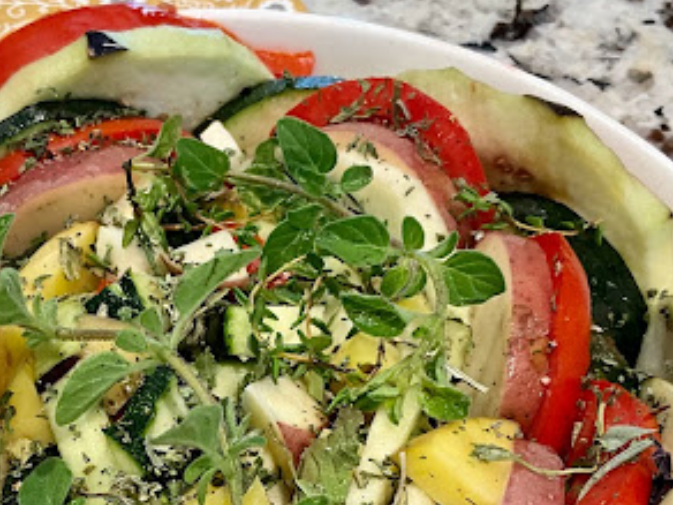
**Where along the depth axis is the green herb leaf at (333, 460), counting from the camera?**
Its depth is about 34.5 centimetres.

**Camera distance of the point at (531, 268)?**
Roughly 37.1 centimetres from the viewpoint.

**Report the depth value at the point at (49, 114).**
That's 41.8 centimetres.

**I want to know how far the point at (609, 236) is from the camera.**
Depth: 40.6 centimetres.

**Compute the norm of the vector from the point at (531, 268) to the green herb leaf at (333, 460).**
My estimate is 6.9 centimetres.

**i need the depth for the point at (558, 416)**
That's 36.2 centimetres.

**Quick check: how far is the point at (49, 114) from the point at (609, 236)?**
Roughly 14.6 centimetres in a straight line.

